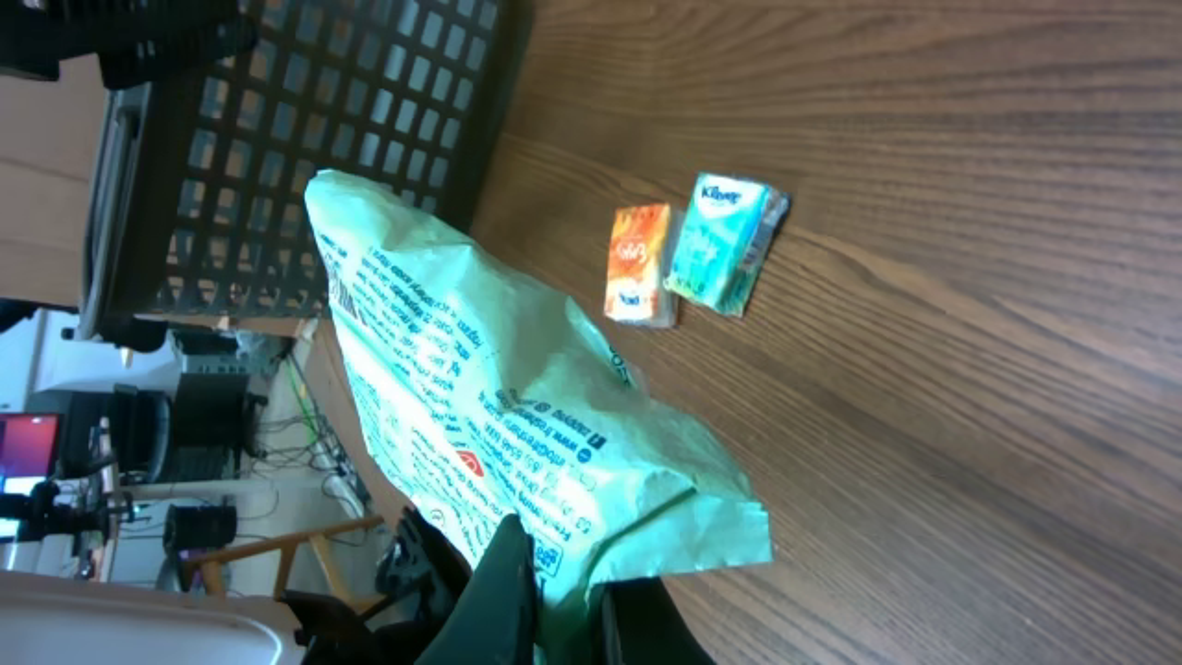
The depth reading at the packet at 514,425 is 9.1 centimeters.
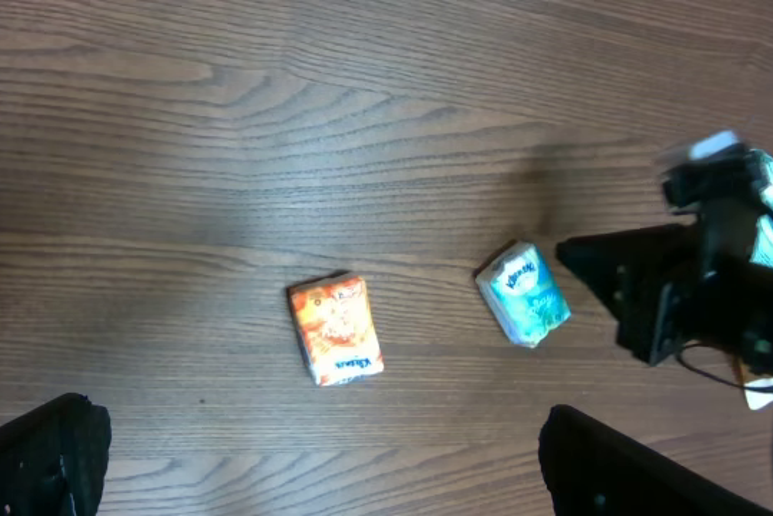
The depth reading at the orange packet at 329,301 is 32.5 centimeters.
